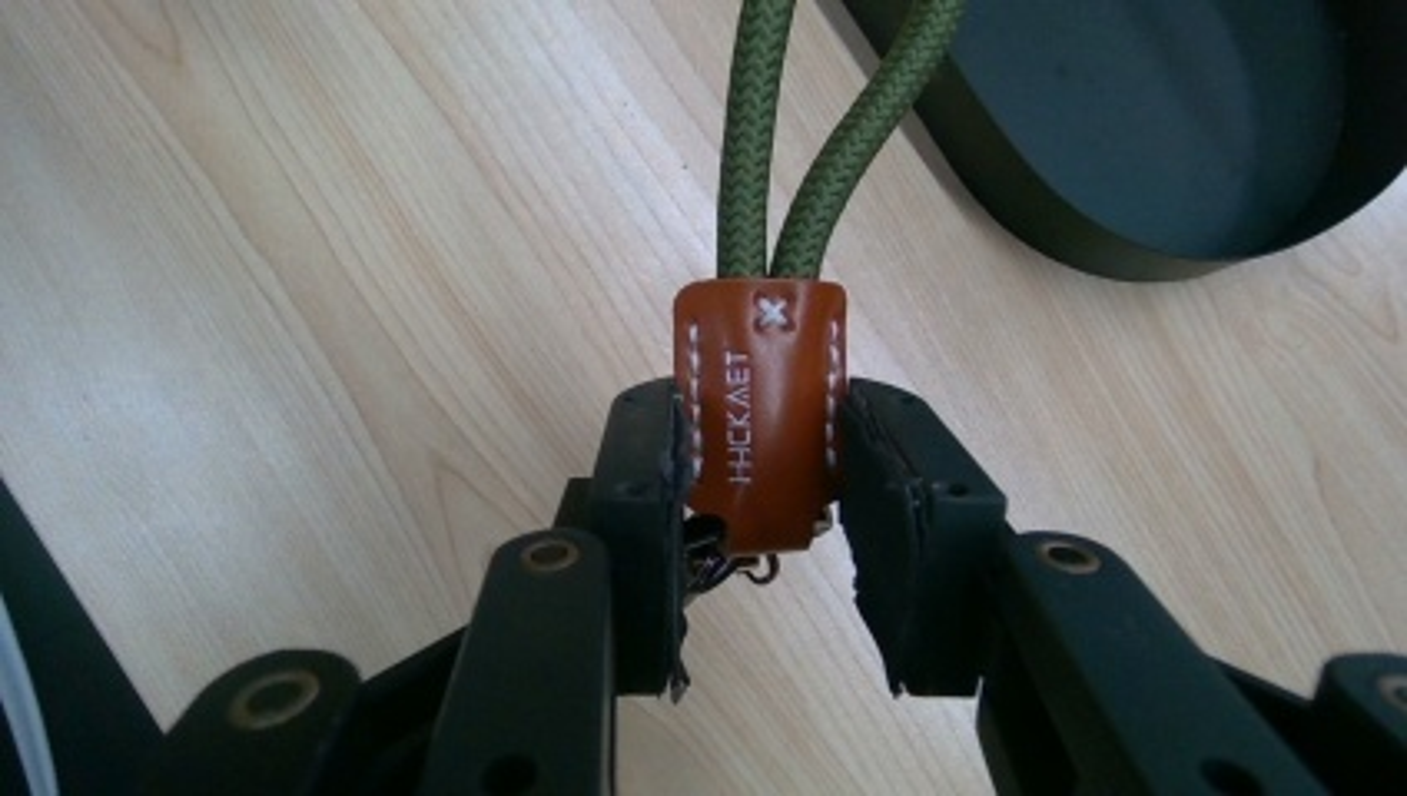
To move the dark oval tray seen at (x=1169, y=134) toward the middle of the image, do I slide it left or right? Left
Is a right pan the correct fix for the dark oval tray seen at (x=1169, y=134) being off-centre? Yes
